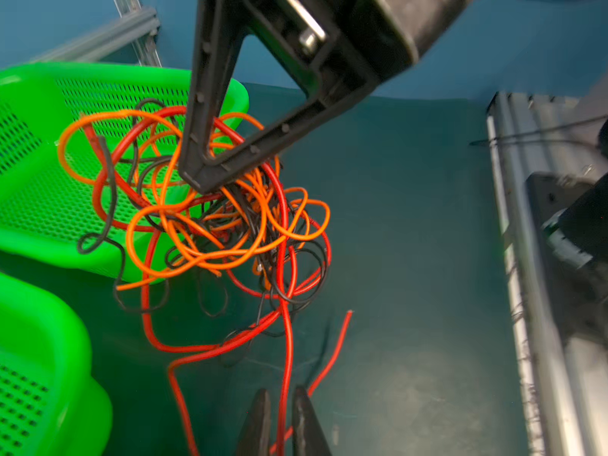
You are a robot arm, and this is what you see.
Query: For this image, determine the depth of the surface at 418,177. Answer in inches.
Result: approx. 14 inches
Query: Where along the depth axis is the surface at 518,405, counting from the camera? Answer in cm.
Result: approx. 20 centimeters
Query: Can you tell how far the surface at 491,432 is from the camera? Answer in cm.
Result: approx. 18 centimeters
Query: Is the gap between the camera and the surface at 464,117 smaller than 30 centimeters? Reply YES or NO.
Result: NO
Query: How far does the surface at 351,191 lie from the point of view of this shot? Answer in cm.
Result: approx. 33 centimeters
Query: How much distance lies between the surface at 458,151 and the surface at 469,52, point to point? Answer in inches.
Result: approx. 7 inches
